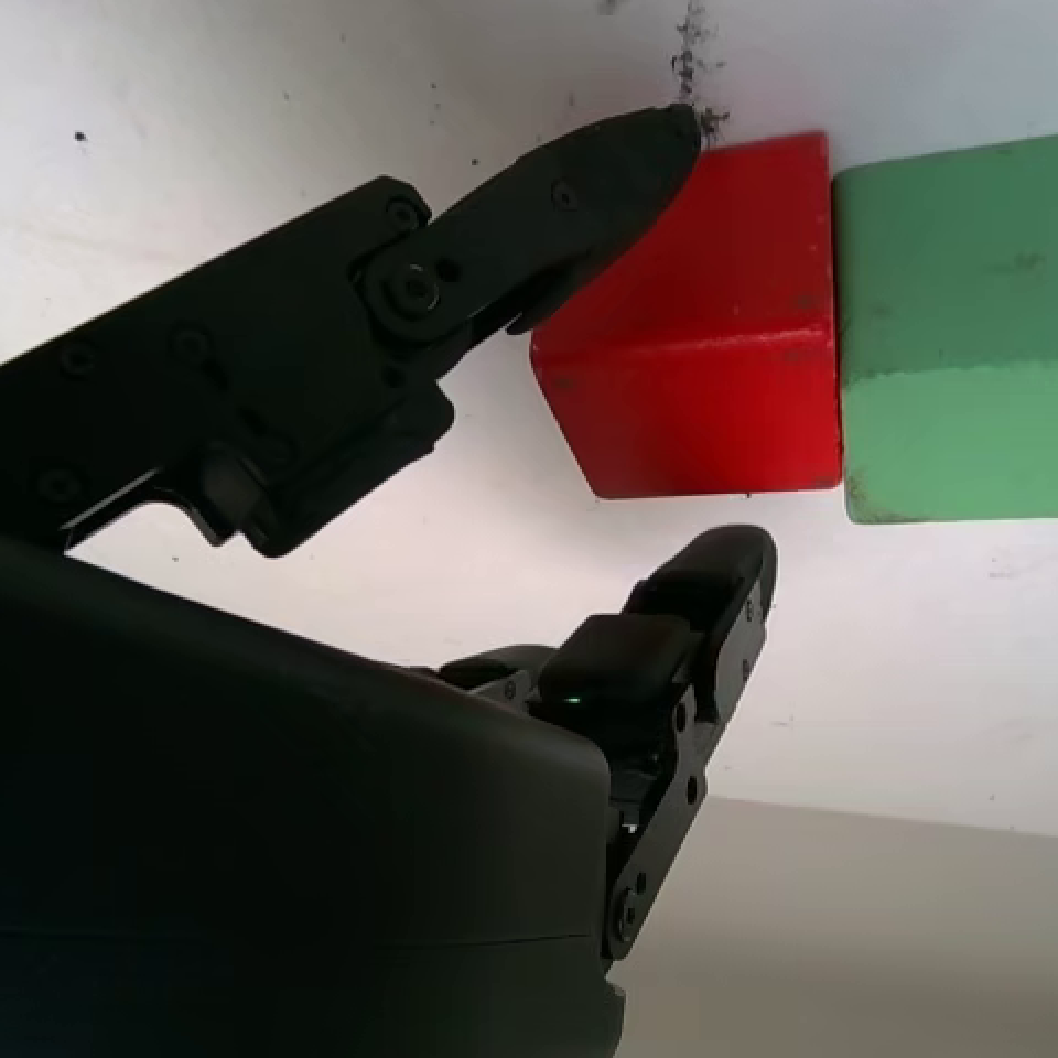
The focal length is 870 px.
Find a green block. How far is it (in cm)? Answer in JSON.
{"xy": [1012, 340], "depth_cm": 13.1}
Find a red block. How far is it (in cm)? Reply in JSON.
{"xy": [684, 369], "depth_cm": 14.0}
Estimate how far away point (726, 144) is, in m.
0.16
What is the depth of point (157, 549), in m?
0.36
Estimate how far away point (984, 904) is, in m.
0.71
